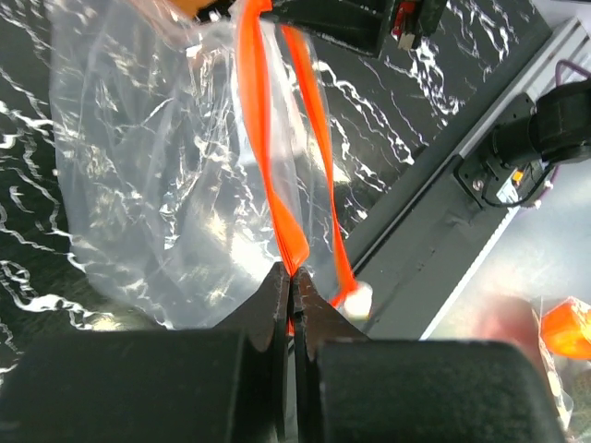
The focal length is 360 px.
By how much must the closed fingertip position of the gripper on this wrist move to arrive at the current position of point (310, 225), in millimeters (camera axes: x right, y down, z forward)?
(18, -18, 270)

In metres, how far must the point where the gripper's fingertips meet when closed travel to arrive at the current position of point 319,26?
0.139

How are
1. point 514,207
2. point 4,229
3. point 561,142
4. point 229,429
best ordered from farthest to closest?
point 514,207, point 561,142, point 4,229, point 229,429

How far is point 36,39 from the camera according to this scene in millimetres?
342

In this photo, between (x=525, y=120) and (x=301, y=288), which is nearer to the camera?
(x=301, y=288)

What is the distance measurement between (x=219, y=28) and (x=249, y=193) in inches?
7.51

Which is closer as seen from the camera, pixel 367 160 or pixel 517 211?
pixel 367 160

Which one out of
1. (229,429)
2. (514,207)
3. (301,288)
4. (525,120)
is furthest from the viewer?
(514,207)

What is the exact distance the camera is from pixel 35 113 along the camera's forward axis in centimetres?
33.6

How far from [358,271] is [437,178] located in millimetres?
176

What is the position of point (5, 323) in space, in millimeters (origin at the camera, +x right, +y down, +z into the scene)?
(-259, 88, 316)

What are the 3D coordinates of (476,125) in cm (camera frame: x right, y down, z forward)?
(26.4, -14.5, 52.4)

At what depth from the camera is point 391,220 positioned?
0.464m

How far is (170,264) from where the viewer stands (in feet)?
1.202

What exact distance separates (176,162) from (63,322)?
7.33 inches

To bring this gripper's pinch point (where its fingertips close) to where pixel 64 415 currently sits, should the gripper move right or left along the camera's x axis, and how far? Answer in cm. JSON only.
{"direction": "left", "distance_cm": 1.8}

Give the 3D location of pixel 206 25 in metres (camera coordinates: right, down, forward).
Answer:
(-0.101, -0.223, 0.399)

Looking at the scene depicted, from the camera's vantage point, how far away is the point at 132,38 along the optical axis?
37.1cm

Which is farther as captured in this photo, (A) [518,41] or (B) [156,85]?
(A) [518,41]

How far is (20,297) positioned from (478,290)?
0.533 meters

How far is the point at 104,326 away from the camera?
34.2 centimetres

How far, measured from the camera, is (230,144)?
1.303 feet

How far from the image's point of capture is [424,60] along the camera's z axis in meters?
0.499

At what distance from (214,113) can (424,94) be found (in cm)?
29.0

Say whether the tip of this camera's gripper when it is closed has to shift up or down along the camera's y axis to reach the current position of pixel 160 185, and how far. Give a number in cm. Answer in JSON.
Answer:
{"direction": "up", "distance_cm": 5.9}

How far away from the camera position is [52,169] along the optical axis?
13.29 inches

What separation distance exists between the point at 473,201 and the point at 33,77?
1.761ft
